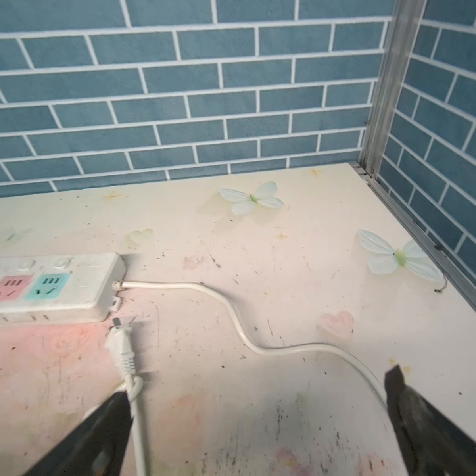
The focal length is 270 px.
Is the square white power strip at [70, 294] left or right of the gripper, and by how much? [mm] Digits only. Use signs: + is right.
-200

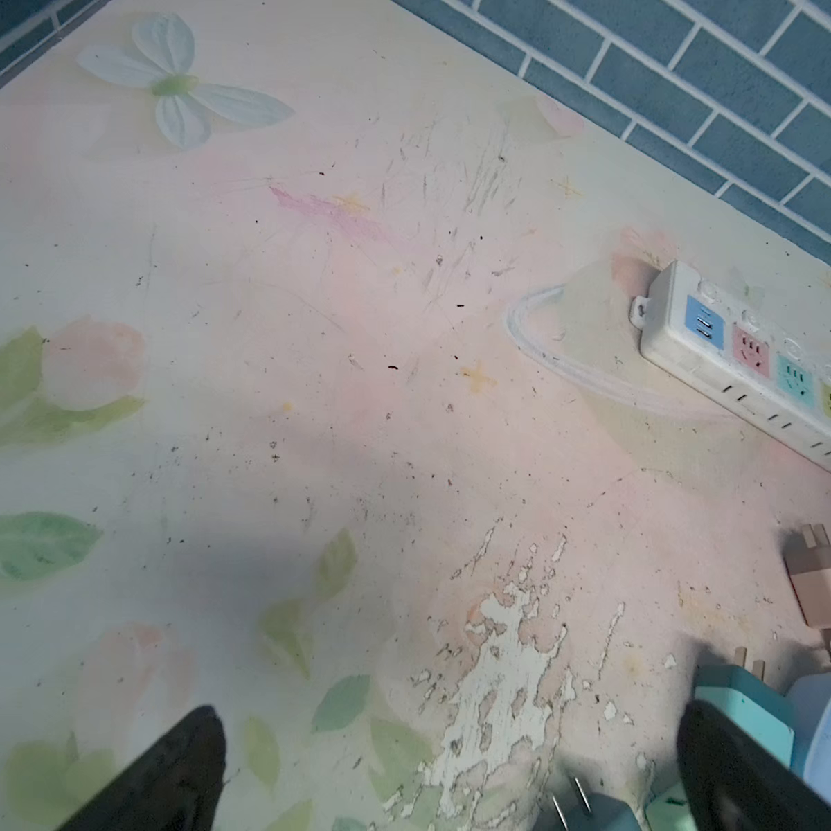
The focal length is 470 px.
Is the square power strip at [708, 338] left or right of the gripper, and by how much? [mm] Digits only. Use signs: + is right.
+180

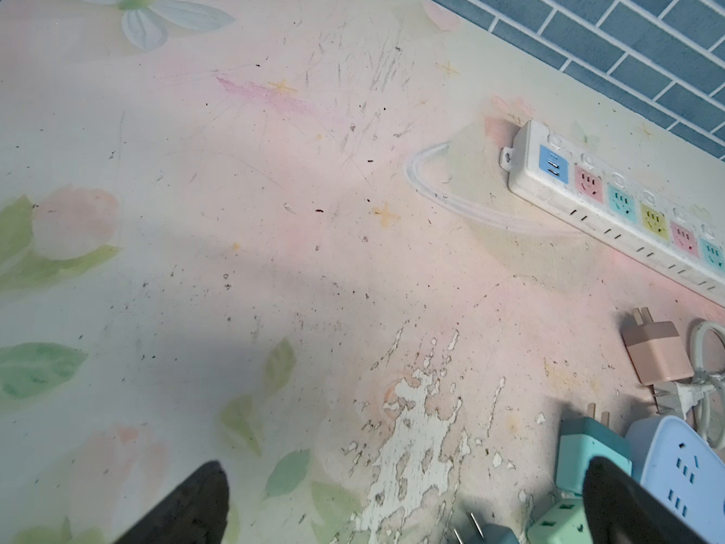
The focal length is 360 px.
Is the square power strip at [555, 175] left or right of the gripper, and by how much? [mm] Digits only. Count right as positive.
+143

